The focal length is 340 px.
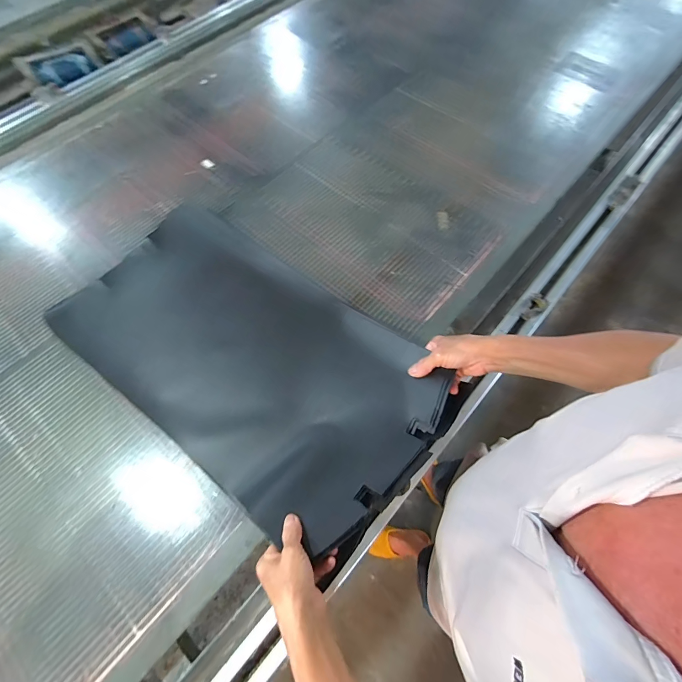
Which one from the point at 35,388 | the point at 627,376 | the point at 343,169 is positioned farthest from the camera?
the point at 343,169

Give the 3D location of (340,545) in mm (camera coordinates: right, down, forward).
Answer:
(-1, 257, 428)

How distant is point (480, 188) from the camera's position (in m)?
0.805

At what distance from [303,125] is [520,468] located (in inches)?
39.80

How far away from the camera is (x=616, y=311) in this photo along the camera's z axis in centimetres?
156.0

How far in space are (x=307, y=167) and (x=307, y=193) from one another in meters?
0.094

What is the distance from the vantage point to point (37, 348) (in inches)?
25.95

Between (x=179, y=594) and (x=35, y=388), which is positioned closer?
(x=179, y=594)

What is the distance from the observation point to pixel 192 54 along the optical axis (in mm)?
1164

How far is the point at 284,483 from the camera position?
515 mm

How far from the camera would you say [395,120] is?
3.069 feet

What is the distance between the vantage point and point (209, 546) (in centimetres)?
51.8

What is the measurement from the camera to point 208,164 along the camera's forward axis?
882 mm

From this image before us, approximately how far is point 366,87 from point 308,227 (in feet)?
1.776

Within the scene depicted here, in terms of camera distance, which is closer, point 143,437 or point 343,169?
point 143,437

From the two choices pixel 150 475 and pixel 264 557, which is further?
pixel 150 475

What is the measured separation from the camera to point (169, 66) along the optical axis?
1.136 meters

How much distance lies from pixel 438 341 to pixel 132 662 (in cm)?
62.5

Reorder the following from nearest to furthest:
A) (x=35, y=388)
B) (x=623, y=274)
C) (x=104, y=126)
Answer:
1. (x=35, y=388)
2. (x=104, y=126)
3. (x=623, y=274)

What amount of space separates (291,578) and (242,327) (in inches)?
17.22

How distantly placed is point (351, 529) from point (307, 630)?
116 millimetres

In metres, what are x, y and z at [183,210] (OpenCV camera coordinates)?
(-0.361, -0.297, 0.779)

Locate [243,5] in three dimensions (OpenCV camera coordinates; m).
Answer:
(-0.369, -1.270, 1.289)
